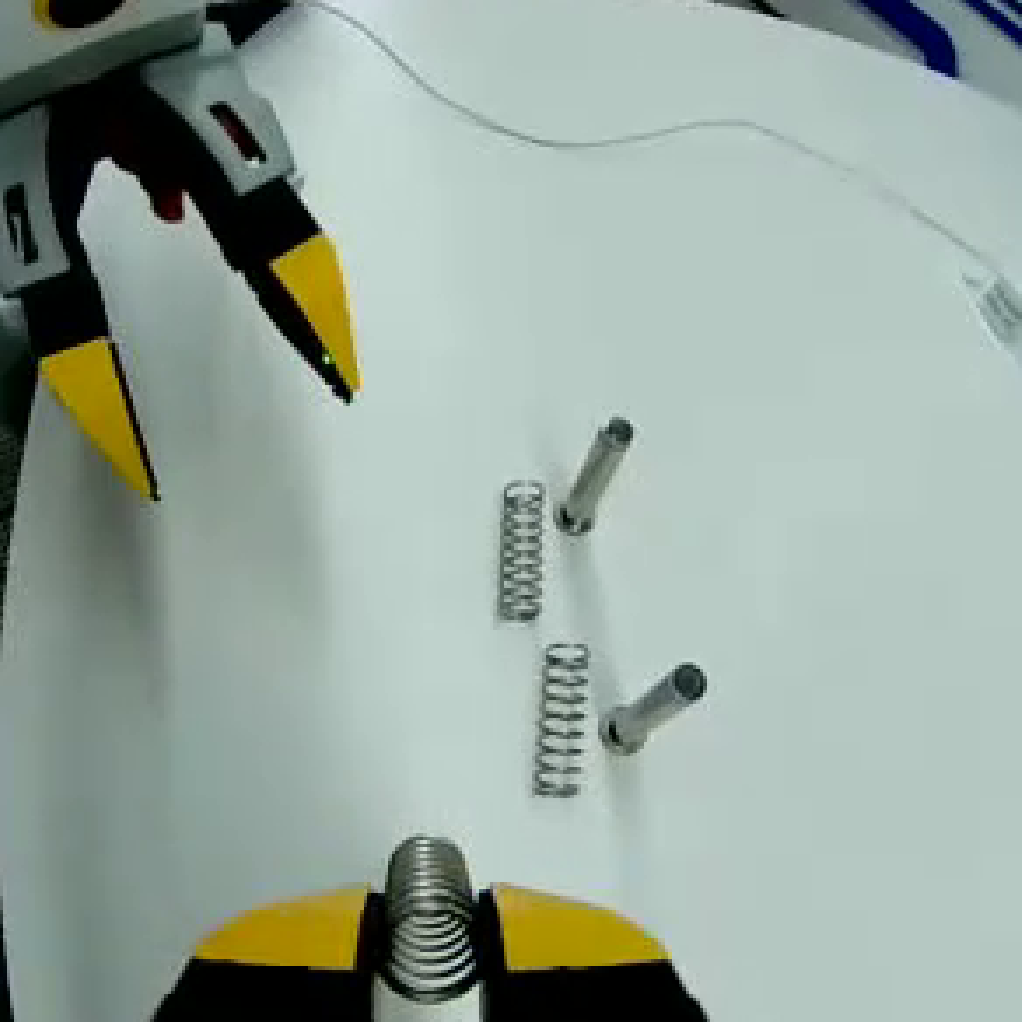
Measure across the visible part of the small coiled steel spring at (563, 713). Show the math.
Real span ≈ 5.3 cm
Endpoints: (556, 797), (569, 647)
Apparent span = √((569 - 556)² + (797 - 647)²) = 151 px
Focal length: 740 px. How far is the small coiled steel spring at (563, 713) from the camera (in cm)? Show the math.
Depth = focal length · real span / apparent span = 740 · 5.3 / 151 = 26.0 cm
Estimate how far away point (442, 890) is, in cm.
11.4
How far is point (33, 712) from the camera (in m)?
0.230
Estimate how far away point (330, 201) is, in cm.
37.0
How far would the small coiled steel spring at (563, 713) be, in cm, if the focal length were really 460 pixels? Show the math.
Depth = focal length · real span / apparent span = 460 · 5.3 / 151 = 16.1 cm
